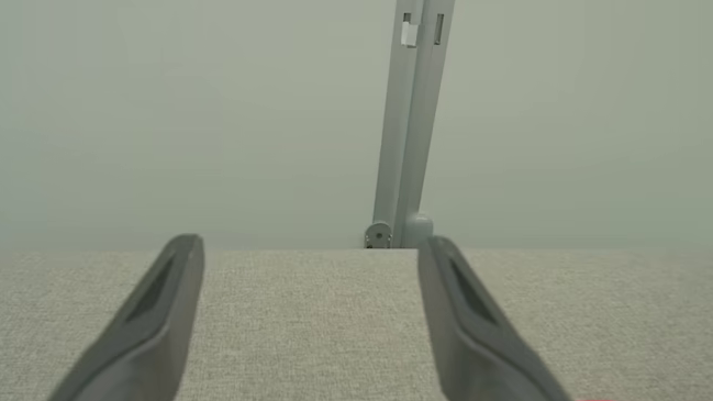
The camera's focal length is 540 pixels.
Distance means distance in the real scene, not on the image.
d(the point at column 553, row 270, the point at column 211, row 89): 0.41 metres
real distance the point at column 555, row 254 to the point at column 353, row 323: 0.20 metres
the point at column 264, row 276 depth from viewpoint: 0.35 metres
the point at column 0, row 162 ↔ the point at column 264, row 276 distance: 0.44 metres
the point at column 555, row 254 vs the point at column 0, row 162 nearer camera: the point at column 555, row 254
the point at column 553, row 270 distance to camera: 0.40 metres
the point at column 211, row 89 depth: 0.61 metres
